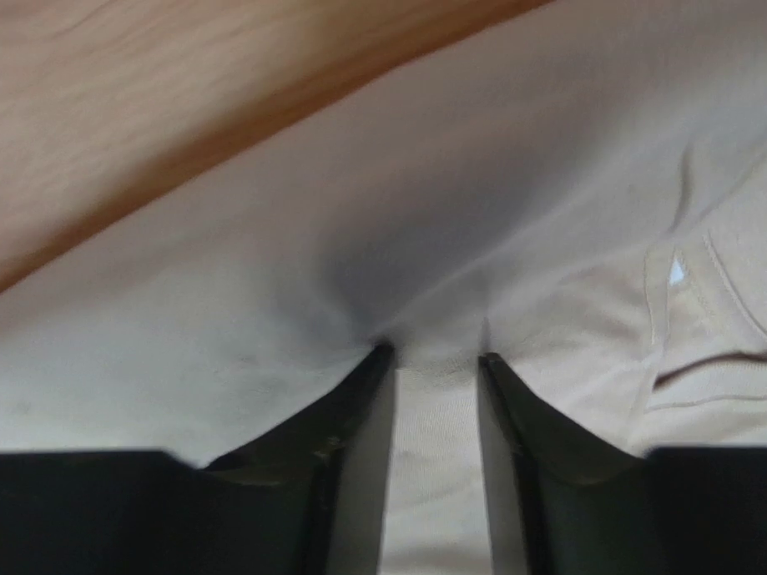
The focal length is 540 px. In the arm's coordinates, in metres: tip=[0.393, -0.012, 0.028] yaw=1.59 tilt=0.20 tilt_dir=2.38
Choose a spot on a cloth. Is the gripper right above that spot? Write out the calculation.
Cloth: pixel (530, 197)
Going straight down, the gripper lands at: (430, 340)
Gap right in the image ~ 0.024 m
Gap up in the image ~ 0.047 m
Image right, in the arm's axes = (cos(yaw), sin(yaw)) = (cos(1.59), sin(1.59)) = (-0.019, 1.000)
Image up, in the arm's axes = (-sin(yaw), cos(yaw)) = (-1.000, -0.019)
Move = gap right * image right + gap up * image up = 0.024 * (-0.019, 1.000) + 0.047 * (-1.000, -0.019) = (-0.047, 0.023) m
Goal = tip + move = (0.393, -0.012) + (-0.047, 0.023) = (0.346, 0.011) m
Distance to move = sqrt((-0.047)**2 + 0.023**2) = 0.052 m
Lined up (within 0.02 m)? 0.052 >= 0.02, so no
